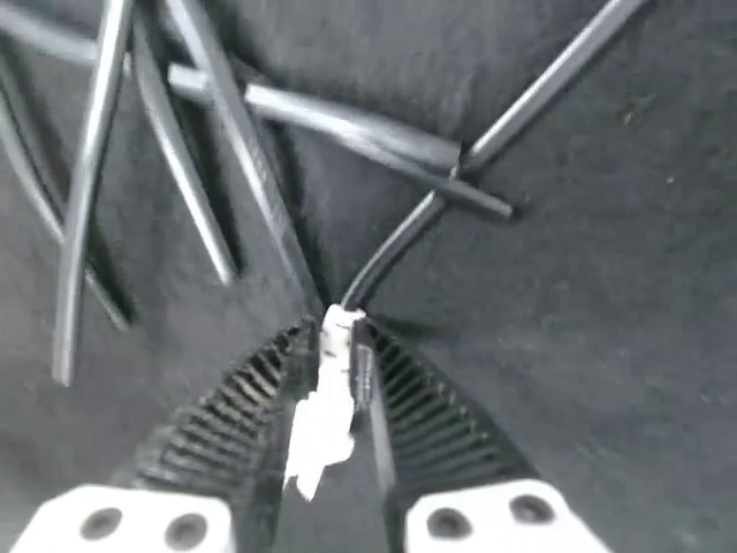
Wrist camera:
**Depth estimate for the spot at (44, 335), please.**
14.1 centimetres

**Depth estimate for the plug near (320, 421), please.**
13.1 centimetres

**Depth estimate for the spot at (451, 476), please.**
8.5 centimetres

**Depth estimate for the spot at (97, 262), please.**
12.9 centimetres

**Depth estimate for the spot at (361, 43), please.**
9.8 centimetres

**Depth estimate for the spot at (334, 423), please.**
13.0 centimetres

